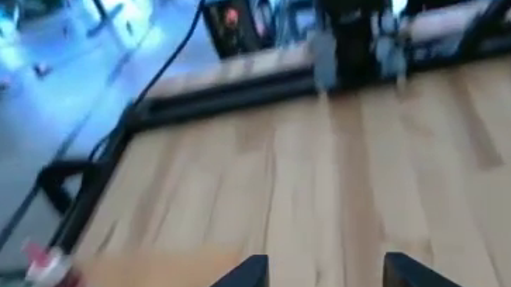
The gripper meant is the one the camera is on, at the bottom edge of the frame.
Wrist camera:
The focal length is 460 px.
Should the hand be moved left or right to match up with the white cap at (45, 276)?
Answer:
Left, as far as I can tell.
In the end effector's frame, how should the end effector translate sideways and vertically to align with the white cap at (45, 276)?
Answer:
You'd move 8.2in to the left and 5.1in down.
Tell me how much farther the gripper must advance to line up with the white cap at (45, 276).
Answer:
9.0in in the pointing direction.
